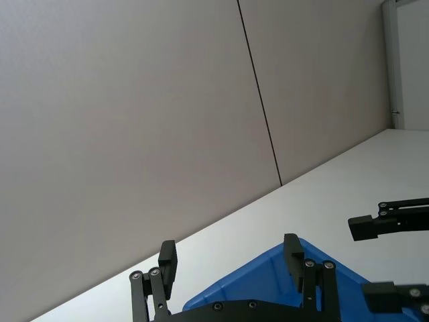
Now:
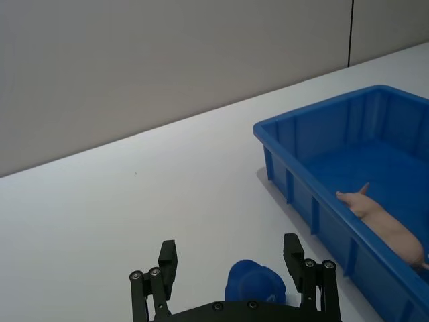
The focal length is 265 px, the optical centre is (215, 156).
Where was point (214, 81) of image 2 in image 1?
[156, 226]
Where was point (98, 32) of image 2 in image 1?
[33, 208]
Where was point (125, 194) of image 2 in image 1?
out of view
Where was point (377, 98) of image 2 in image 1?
hidden
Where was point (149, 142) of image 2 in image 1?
[90, 310]
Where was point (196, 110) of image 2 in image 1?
[142, 256]
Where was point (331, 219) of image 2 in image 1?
out of view
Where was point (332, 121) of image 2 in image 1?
[260, 283]
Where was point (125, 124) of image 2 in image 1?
[65, 288]
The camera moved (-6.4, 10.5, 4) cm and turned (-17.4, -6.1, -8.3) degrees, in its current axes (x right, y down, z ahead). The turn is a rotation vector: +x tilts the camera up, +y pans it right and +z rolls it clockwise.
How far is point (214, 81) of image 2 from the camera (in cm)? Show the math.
In image 1: (156, 226)
Lens distortion: small
Corrected for the turn = (156, 226) rotated by (17.4, 6.1, 8.3) degrees = (183, 137)
Shift in y = 137 − 81 = 56 px
Pixels from centre = 137 − 156 = -19 px
Depth = (focal length × move down − pixels from centre × move ahead) / shift = (265 × 10.5 − (-19) × 4) / 56 = (2782.5 − (-76)) / 56 = 2858.5 / 56 = 51.0 cm
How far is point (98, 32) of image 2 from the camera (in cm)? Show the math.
In image 1: (33, 208)
Lens distortion: small
Corrected for the turn = (33, 208) rotated by (17.4, 6.1, 8.3) degrees = (72, 103)
Shift in y = 103 − 32 = 71 px
Pixels from centre = 103 − 156 = -53 px
Depth = (focal length × move down − pixels from centre × move ahead) / shift = (265 × 10.5 − (-53) × 4) / 71 = (2782.5 − (-212)) / 71 = 2994.5 / 71 = 42.2 cm
